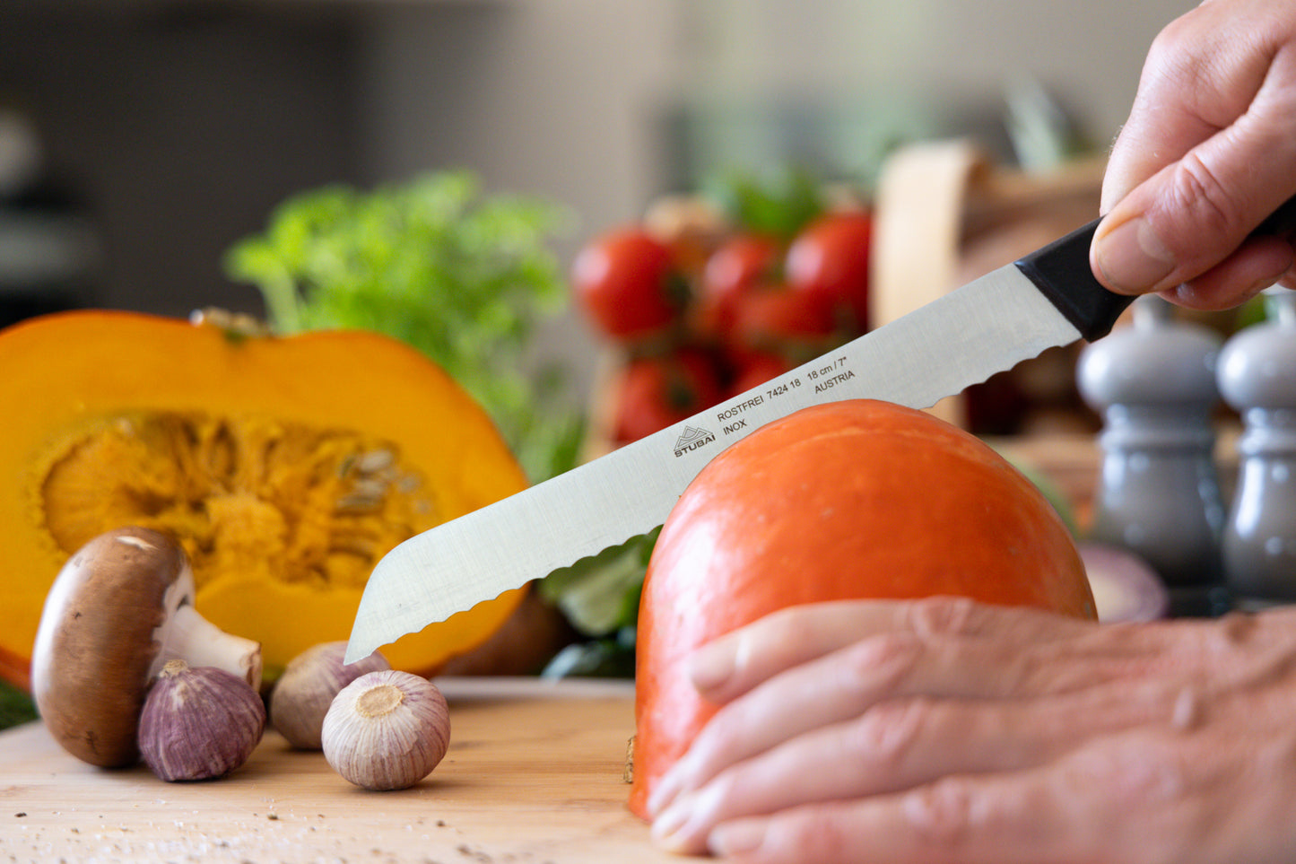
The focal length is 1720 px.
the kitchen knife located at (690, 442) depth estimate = 41.9 centimetres.
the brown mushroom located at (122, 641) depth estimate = 40.4 centimetres.
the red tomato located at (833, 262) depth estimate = 74.2 centimetres.
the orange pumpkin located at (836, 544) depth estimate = 35.3 centimetres.
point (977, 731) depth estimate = 33.1 centimetres.
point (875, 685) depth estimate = 33.4 centimetres.
